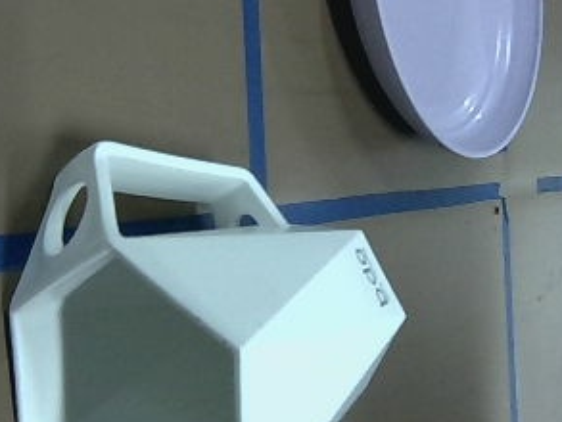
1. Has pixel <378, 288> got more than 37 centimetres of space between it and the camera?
no
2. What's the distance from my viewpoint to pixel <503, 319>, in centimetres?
52.2 centimetres
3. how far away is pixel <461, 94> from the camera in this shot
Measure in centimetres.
46.2 centimetres
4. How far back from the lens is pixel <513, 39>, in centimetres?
50.1 centimetres
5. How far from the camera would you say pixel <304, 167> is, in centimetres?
36.0 centimetres
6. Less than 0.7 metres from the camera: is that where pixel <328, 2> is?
yes
